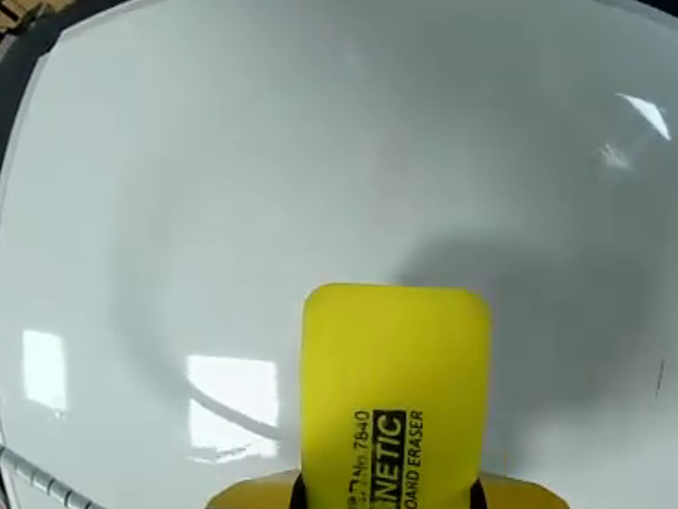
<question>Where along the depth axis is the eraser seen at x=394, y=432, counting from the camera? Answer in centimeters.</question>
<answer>8.3 centimeters</answer>
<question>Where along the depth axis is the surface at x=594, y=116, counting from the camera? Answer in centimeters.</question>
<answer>15.7 centimeters</answer>
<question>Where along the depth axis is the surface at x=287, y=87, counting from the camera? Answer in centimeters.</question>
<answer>18.4 centimeters</answer>
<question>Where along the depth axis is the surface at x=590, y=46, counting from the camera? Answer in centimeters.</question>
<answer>16.2 centimeters</answer>
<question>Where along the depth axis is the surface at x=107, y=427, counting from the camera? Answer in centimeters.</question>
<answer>17.8 centimeters</answer>
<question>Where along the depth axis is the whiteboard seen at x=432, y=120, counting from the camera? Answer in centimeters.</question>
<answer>16.9 centimeters</answer>
